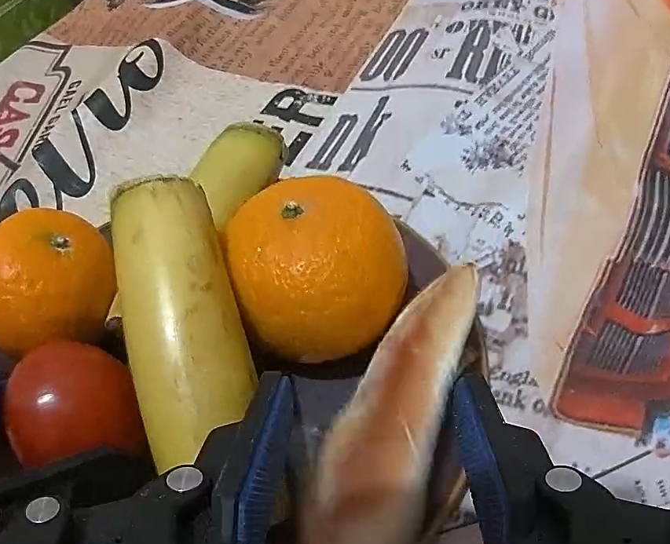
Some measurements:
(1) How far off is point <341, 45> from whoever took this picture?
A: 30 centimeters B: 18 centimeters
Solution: A
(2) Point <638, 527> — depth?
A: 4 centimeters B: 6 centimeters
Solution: B
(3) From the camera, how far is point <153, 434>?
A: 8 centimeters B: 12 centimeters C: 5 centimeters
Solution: B
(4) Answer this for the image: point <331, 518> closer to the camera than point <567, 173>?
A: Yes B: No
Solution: A
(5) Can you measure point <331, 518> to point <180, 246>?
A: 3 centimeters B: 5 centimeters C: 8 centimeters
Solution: C
